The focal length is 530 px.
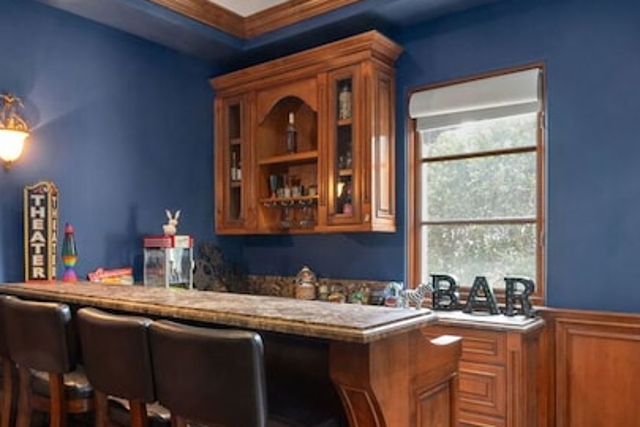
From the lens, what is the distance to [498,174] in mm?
3451

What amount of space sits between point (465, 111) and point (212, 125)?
1987 millimetres

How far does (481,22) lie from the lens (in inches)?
137

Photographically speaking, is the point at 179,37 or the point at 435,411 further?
the point at 179,37

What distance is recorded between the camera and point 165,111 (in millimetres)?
3945

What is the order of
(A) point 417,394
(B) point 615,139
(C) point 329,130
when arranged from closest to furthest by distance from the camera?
(A) point 417,394
(B) point 615,139
(C) point 329,130

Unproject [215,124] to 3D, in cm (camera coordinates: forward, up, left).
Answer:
(430, 72, 85)

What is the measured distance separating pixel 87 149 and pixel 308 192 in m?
1.54

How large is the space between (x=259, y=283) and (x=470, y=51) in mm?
2383

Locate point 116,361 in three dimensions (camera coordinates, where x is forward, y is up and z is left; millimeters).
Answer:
(1685, -484, 669)

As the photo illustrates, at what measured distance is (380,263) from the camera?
3858 mm

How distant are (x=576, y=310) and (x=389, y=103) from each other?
1.73 meters

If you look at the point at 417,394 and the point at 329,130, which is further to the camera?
the point at 329,130

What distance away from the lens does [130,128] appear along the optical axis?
368 cm

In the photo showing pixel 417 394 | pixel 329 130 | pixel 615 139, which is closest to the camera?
pixel 417 394

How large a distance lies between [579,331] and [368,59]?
6.73 feet

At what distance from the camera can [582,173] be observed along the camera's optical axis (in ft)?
10.1

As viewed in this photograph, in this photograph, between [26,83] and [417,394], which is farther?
[26,83]

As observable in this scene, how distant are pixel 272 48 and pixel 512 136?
187cm

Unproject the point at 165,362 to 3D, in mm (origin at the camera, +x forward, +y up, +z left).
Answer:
(1550, -448, 465)

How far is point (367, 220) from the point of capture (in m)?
3.50

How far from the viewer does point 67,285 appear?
103 inches

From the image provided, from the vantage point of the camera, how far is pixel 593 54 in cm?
309
